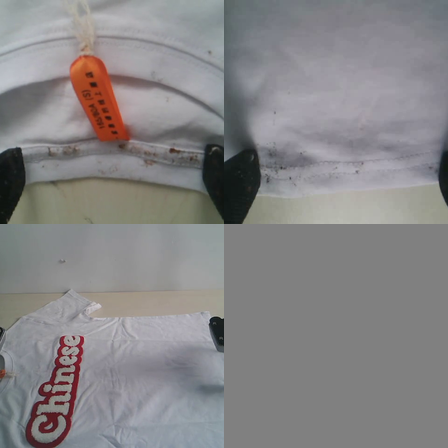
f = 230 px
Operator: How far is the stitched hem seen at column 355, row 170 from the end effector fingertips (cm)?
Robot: 0.6
